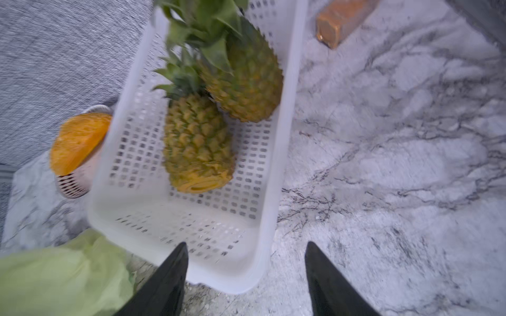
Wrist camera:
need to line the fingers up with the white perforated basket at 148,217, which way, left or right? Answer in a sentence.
Measured against the claw, the white perforated basket at 148,217 lies left.
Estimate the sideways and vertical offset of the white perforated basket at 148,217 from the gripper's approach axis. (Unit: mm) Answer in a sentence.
Aligning the claw with the white perforated basket at 148,217 in gripper coordinates takes 142 millimetres to the left and 103 millimetres down.
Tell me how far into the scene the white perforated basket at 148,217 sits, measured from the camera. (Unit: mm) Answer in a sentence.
The distance between the lens and the white perforated basket at 148,217 is 254 millimetres.
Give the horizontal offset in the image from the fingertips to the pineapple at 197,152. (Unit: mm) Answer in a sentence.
To line the gripper up with the pineapple at 197,152, it needs to move 61 millimetres to the left.
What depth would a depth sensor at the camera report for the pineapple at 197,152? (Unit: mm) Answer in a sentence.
In this image, the depth of the pineapple at 197,152 is roughly 215 millimetres.
